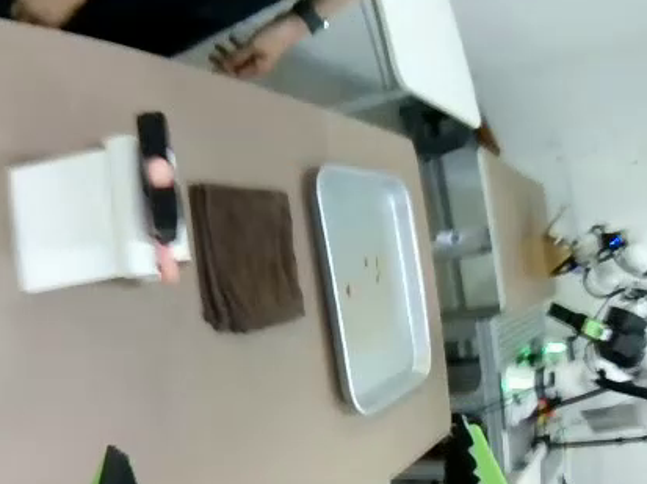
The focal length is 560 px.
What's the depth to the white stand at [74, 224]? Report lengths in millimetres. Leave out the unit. 411
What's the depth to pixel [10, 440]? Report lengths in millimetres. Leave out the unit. 369
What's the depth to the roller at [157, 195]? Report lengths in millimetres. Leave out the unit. 353
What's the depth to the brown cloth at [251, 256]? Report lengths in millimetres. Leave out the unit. 642
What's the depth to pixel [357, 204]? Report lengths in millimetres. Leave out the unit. 901
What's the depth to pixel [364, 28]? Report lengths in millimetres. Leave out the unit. 1506
